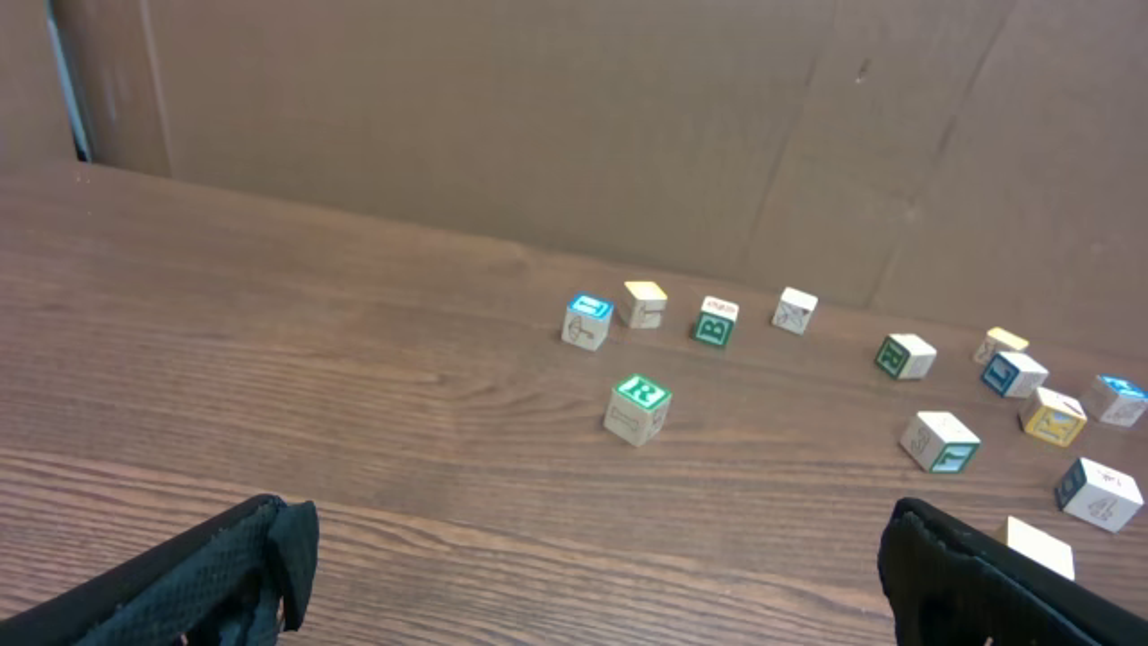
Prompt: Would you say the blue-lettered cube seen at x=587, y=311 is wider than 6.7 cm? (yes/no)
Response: no

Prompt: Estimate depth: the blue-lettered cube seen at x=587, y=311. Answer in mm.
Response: around 450 mm

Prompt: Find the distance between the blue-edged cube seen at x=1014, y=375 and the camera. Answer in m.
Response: around 0.50 m

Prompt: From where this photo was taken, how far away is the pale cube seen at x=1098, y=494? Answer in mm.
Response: around 372 mm

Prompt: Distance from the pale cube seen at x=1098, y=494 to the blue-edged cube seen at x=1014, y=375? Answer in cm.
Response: around 15 cm

